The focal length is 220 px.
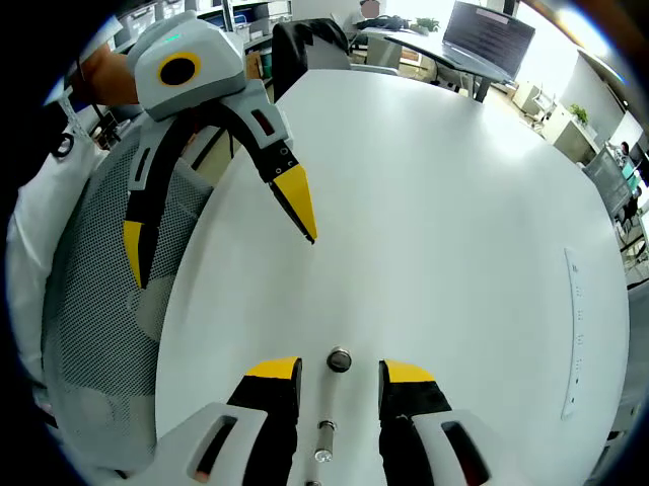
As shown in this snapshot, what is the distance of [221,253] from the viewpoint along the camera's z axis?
21.2 cm

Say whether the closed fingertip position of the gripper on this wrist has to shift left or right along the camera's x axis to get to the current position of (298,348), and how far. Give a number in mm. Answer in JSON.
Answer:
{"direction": "left", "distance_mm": 36}

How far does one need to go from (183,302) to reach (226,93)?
20.7 centimetres

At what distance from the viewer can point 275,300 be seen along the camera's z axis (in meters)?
0.194

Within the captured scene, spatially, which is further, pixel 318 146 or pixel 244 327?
pixel 318 146

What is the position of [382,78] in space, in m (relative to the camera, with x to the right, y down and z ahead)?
(0.119, -0.447, 0.382)

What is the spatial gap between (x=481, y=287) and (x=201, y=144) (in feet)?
6.028

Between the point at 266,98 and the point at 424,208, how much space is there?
0.198 meters

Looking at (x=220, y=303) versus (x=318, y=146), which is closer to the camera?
(x=220, y=303)

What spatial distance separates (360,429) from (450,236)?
8.62 inches

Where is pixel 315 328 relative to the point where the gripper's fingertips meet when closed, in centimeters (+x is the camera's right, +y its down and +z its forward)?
(-2.0, 0.0, 5.9)

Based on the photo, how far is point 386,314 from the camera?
188 millimetres

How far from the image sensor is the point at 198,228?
225mm

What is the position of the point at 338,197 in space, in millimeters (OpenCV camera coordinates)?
(4, -69, 235)

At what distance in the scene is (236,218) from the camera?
0.228 meters

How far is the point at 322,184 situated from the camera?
0.242 metres

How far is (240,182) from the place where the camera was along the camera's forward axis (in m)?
0.249

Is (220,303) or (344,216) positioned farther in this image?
(344,216)

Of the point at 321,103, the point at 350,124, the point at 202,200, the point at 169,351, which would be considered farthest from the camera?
the point at 321,103

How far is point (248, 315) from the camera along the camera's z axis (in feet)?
0.617

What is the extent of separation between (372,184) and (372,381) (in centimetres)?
21.0

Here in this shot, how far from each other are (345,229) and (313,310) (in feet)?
0.288

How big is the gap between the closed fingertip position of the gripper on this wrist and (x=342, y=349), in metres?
0.054

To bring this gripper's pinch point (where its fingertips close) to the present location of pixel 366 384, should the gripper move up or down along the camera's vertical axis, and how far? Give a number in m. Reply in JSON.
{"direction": "down", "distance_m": 0.048}

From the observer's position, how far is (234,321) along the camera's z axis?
18.6 centimetres

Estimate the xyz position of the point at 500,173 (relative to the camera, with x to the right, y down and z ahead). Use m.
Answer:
(0.277, -0.143, 0.259)

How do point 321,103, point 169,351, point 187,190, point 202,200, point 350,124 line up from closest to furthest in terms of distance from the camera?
point 169,351, point 187,190, point 202,200, point 350,124, point 321,103
